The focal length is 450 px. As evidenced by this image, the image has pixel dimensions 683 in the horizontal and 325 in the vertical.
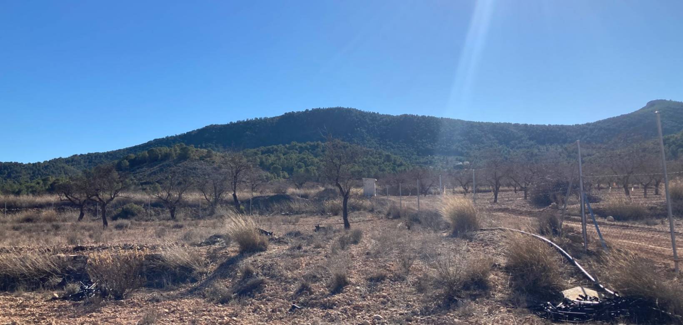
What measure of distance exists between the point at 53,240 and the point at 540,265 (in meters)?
15.8

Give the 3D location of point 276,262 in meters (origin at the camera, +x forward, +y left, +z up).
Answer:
(10.60, 1.55, -2.38)

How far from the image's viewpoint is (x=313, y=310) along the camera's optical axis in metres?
7.63

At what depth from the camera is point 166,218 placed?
92.3ft

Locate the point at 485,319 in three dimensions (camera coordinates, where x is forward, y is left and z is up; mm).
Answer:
(6504, -2098, -2286)

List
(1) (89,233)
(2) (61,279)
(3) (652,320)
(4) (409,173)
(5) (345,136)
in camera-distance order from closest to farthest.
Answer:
(3) (652,320) → (2) (61,279) → (1) (89,233) → (4) (409,173) → (5) (345,136)

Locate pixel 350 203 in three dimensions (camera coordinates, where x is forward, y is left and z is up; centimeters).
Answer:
(2702, -54, -251)

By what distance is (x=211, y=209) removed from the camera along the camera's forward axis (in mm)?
30266

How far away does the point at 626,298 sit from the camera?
6.29 meters

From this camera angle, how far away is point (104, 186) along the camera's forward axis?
25953mm

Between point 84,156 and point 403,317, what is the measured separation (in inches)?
3293

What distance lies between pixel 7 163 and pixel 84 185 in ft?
174

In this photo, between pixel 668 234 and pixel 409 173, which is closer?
pixel 668 234

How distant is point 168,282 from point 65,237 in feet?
31.0

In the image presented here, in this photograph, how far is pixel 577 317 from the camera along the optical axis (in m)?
6.11

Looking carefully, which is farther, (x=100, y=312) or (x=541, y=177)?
(x=541, y=177)

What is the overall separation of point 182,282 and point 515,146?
64.3 m

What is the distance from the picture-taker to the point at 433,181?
42.2 metres

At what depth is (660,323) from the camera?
577 cm

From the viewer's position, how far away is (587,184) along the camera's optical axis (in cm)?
2206

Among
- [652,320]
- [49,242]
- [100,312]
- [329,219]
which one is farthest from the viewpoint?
[329,219]

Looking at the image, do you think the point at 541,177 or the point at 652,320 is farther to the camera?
the point at 541,177

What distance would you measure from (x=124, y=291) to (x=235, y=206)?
2205 cm
